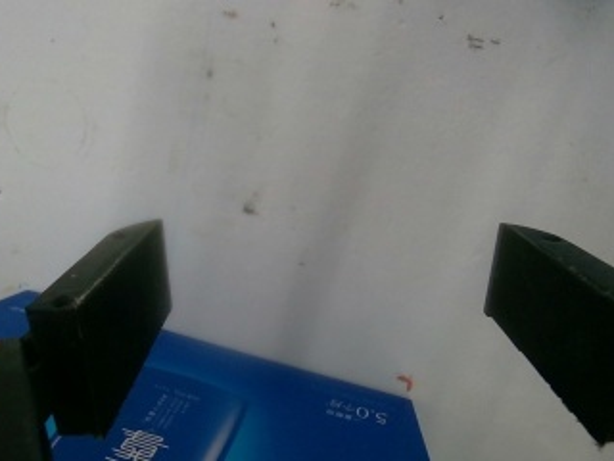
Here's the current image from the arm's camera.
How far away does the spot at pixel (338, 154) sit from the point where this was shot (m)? 0.223 m
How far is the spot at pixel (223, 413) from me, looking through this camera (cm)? 18.8 cm
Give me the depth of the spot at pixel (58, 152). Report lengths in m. 0.232 m
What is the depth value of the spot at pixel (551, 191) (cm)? 22.1 cm
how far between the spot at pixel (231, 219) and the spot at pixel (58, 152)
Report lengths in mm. 108 mm
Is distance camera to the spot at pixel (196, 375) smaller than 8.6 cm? No
